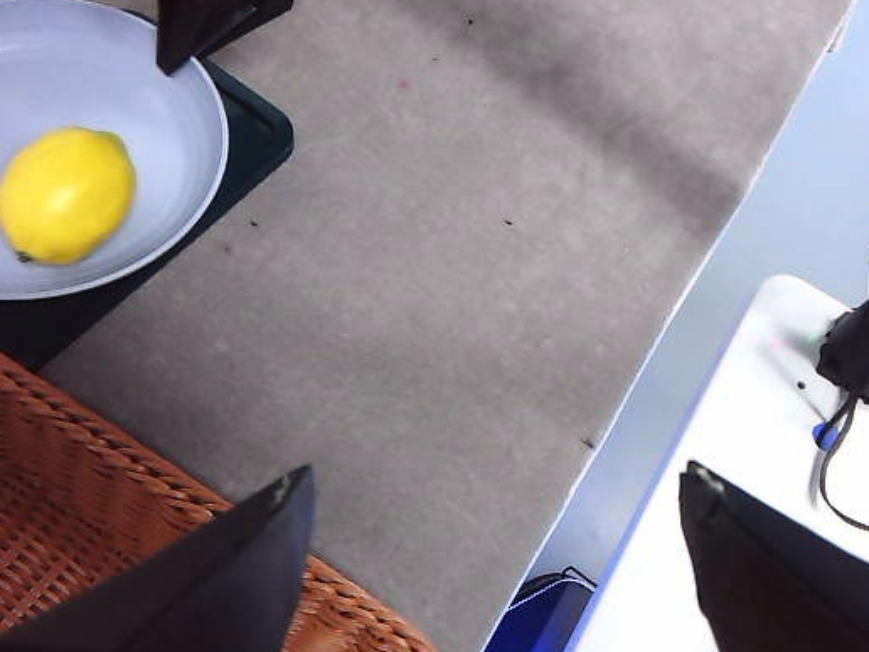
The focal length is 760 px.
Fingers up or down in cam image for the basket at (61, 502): Down
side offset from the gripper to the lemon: Left by 23.5 centimeters
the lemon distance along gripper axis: 30.3 centimeters
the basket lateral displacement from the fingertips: Left by 21.6 centimeters
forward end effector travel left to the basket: 21.1 centimeters
